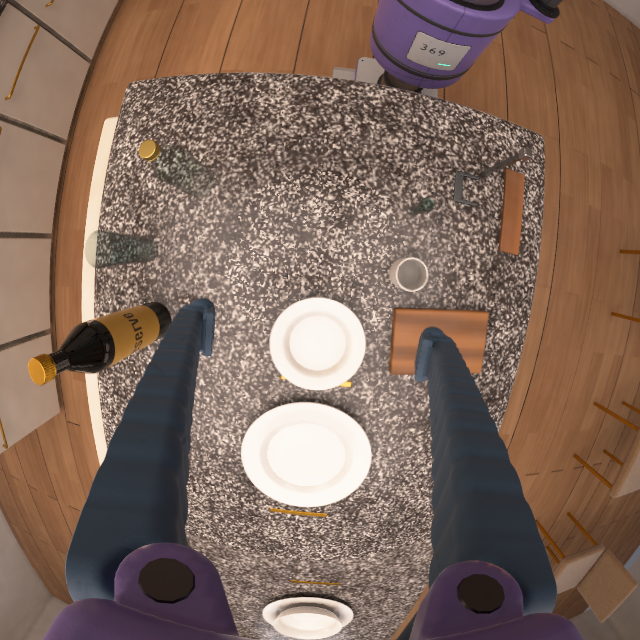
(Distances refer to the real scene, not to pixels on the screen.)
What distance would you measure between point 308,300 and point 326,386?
0.17 metres

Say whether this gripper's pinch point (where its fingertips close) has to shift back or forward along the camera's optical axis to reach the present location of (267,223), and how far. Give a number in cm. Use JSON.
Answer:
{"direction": "forward", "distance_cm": 27.5}

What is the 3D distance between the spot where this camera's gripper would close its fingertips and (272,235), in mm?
339

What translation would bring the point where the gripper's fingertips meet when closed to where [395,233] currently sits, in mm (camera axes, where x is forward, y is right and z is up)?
(281, 144, 178)

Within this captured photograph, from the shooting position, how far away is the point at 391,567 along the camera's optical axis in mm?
748

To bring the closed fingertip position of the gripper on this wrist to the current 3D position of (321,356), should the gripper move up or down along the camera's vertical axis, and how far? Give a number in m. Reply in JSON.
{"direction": "down", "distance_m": 0.054}

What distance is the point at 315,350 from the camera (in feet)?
2.02

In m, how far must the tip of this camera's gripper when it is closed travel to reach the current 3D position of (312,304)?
0.29

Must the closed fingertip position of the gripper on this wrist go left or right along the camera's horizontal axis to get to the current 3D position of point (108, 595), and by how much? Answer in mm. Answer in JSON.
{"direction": "left", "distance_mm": 34}

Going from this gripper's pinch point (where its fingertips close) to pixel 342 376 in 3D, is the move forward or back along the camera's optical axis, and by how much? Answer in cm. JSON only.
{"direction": "forward", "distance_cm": 31.1}

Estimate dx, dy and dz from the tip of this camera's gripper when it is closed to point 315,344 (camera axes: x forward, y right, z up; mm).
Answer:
(313, -5, -31)

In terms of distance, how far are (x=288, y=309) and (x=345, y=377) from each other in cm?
16.9

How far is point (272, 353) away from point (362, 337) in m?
0.17

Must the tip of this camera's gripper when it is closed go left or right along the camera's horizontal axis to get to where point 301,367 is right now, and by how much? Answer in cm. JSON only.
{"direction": "left", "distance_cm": 3.3}

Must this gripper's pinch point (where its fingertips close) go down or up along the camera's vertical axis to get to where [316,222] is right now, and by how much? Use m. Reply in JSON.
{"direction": "up", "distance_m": 0.195}

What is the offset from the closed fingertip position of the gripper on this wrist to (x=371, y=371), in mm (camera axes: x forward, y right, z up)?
(329, 105, -86)

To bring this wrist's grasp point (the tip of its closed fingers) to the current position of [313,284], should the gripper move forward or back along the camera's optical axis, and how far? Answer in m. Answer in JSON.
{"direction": "forward", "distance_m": 0.297}

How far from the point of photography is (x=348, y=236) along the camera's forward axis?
1.916 ft

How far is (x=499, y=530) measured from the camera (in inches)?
2.27

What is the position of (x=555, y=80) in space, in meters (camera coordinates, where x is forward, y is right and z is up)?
(1.262, 1.485, 1.510)
